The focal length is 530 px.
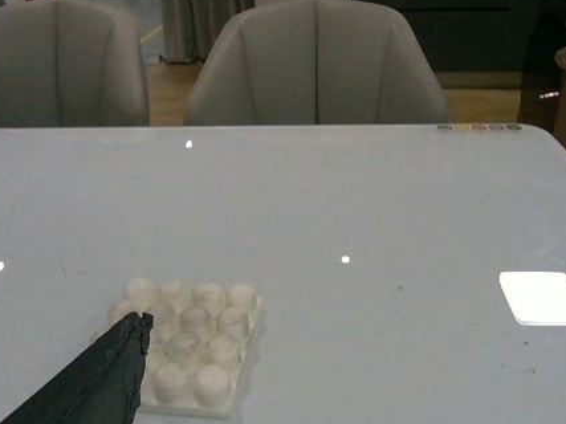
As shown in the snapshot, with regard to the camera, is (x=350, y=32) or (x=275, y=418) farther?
(x=350, y=32)

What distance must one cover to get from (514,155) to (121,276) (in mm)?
581

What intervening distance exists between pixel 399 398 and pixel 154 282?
0.265m

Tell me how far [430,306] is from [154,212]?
1.166ft

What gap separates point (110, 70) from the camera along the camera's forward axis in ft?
3.231

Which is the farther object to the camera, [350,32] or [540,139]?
[350,32]

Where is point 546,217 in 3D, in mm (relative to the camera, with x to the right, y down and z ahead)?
(319, 7, 625)

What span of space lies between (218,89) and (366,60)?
0.281 meters

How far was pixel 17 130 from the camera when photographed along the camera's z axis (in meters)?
0.919

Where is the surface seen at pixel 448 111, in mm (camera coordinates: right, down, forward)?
(301, -182, 944)

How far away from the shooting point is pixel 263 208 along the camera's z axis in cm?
66.9

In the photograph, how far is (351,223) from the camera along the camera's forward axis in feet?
2.066

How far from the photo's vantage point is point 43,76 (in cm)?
104.7

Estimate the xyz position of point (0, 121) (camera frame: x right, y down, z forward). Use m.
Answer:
(-0.576, -0.186, 1.086)

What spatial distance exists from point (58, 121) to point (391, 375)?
2.946ft

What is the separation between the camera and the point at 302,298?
512 millimetres

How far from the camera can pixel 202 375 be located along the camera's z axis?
425 mm

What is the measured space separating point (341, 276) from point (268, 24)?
60.8 centimetres

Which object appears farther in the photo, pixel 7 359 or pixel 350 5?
pixel 350 5

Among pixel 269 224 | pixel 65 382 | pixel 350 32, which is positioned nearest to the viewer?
pixel 65 382

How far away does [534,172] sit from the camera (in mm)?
724

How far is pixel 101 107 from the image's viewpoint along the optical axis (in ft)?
3.332

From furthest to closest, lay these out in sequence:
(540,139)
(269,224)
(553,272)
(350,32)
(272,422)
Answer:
(350,32) > (540,139) > (269,224) > (553,272) > (272,422)
